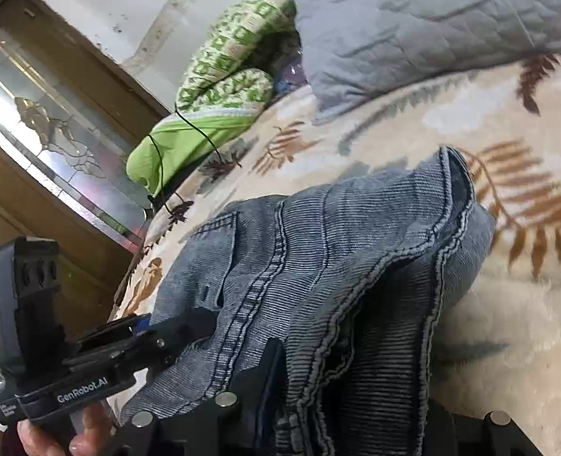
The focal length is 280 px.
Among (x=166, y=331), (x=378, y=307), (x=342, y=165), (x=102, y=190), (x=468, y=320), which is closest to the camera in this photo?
(x=378, y=307)

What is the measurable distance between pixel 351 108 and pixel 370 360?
413 millimetres

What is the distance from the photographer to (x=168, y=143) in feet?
2.042

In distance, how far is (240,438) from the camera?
62mm

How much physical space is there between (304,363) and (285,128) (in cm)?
49.3

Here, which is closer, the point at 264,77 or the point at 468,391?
the point at 468,391

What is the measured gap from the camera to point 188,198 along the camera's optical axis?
0.622 metres

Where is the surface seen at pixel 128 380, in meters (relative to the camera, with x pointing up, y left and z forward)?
(-0.074, 0.083, 0.118)

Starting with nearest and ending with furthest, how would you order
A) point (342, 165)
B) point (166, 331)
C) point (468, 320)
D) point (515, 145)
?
point (468, 320) → point (166, 331) → point (515, 145) → point (342, 165)

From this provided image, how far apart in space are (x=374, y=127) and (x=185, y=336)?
1.038 ft

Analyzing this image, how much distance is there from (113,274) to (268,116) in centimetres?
81.0

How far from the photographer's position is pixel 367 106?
387mm

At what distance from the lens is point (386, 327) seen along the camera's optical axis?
86 mm

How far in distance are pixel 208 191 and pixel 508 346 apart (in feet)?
1.904

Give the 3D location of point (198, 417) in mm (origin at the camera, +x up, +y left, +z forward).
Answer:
(-53, 26, 66)

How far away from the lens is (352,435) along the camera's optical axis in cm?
7.1

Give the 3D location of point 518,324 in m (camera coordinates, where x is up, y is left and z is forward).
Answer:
(-0.047, -0.126, 0.105)

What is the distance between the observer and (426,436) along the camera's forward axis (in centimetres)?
5.2

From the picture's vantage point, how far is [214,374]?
13.5 cm

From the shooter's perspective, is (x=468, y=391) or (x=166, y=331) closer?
(x=468, y=391)

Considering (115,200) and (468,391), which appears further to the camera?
(115,200)

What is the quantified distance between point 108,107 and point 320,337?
1.304 meters

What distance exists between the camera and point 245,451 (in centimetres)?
5.9
